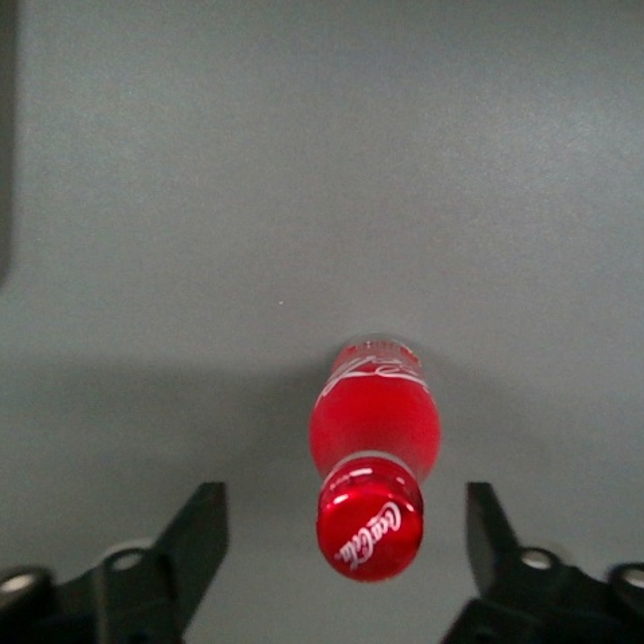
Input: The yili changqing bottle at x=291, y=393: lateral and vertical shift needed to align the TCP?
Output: No yili changqing bottle visible
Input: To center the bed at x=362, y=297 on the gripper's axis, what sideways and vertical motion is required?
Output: No bed visible
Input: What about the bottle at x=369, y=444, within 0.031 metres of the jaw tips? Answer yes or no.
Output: Yes
